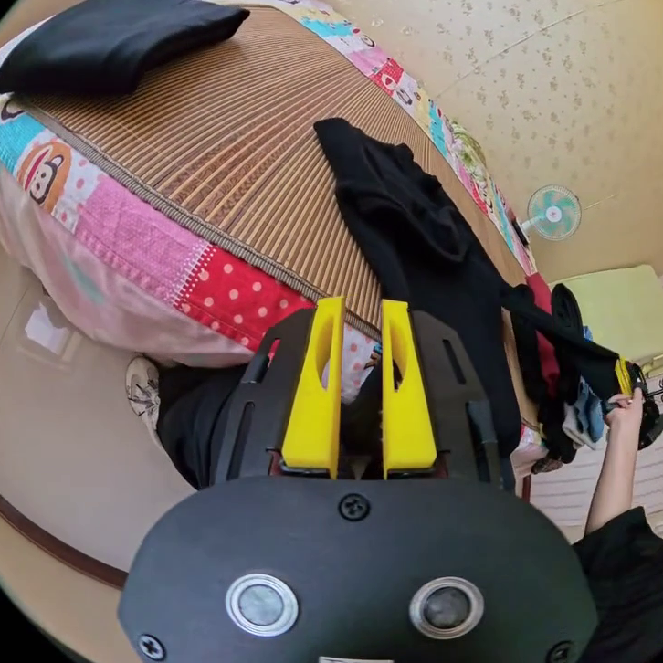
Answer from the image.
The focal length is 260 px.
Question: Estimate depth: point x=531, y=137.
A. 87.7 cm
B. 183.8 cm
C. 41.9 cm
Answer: A

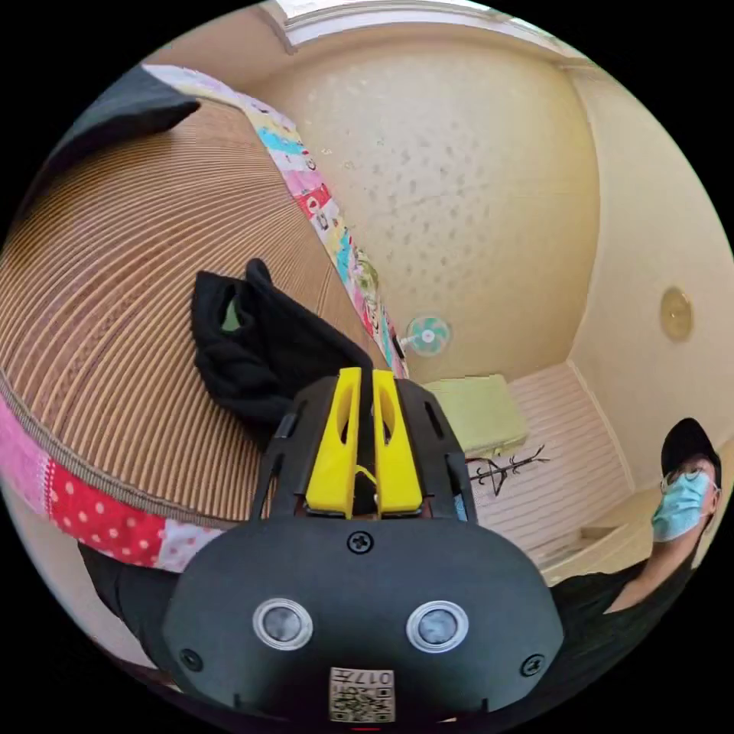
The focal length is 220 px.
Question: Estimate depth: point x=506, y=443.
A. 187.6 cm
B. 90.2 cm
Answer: A

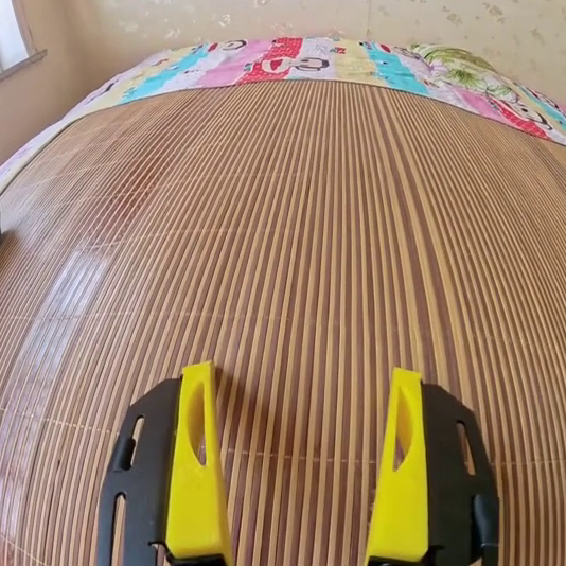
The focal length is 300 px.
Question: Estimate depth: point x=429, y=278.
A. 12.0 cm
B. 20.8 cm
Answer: B

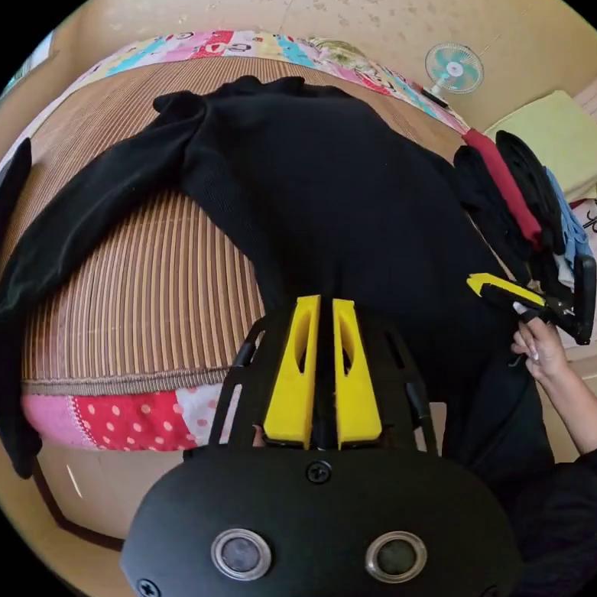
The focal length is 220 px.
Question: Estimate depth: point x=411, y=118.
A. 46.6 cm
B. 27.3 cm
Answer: A

